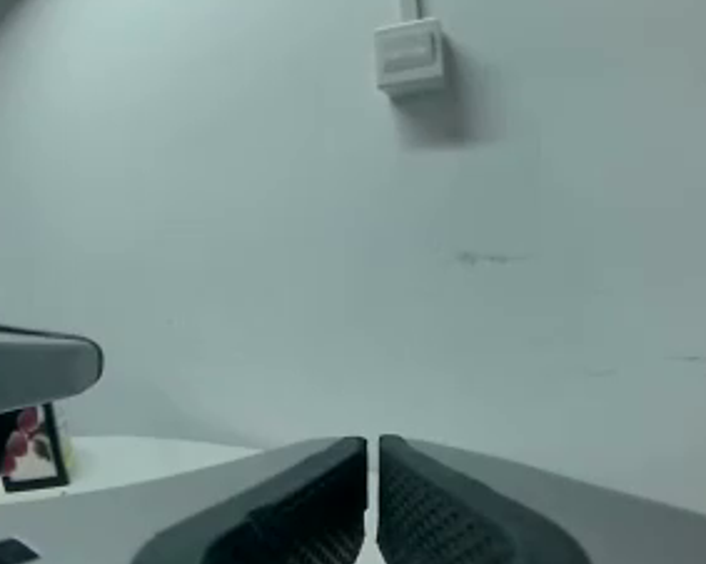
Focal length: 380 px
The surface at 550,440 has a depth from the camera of 44.9cm.
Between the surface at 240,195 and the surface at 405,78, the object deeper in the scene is the surface at 240,195.
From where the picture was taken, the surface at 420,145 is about 47.9cm away.
